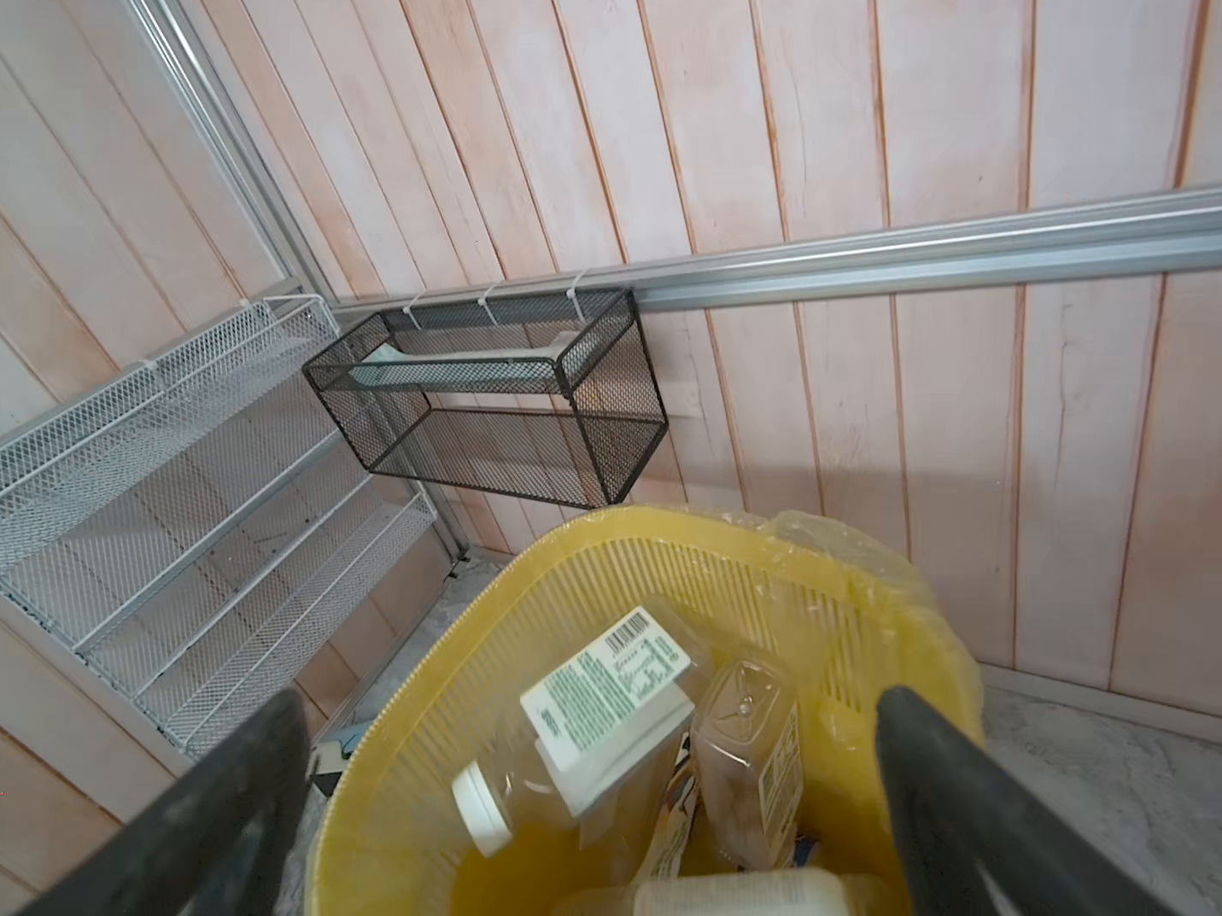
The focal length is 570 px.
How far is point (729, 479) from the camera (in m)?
0.58
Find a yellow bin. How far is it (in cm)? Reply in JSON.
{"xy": [797, 586], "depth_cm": 29.4}
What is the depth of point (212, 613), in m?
0.62
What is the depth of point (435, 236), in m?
0.60
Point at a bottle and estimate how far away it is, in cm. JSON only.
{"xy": [745, 726], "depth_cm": 31.8}
